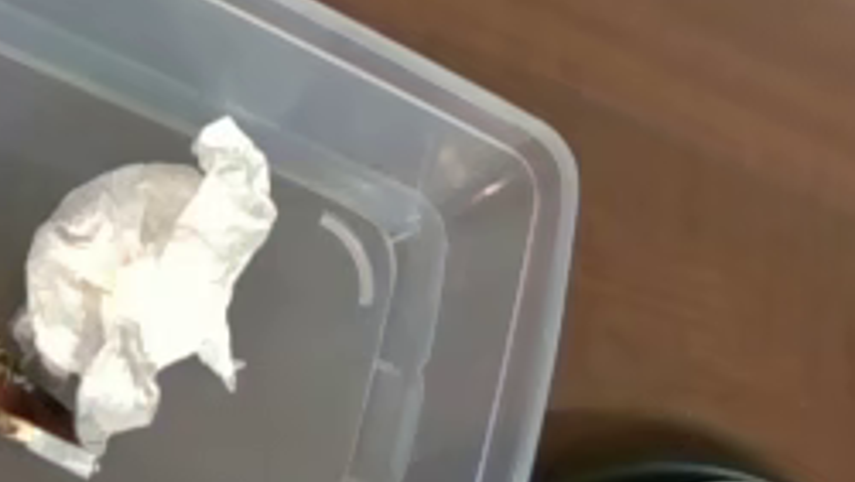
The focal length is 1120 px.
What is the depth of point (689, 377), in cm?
50.6
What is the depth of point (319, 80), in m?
0.374
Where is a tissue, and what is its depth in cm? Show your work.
Pixel: (152, 237)
Edges: (27, 348), (269, 233)
Span in the image = √((269 − 27)² + (348 − 233)²) = 268 px
Real span ≈ 8.8 cm
Depth = focal length × real span / span in the image = 1120 × 8.8 / 268 = 36.8 cm
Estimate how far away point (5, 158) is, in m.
0.393
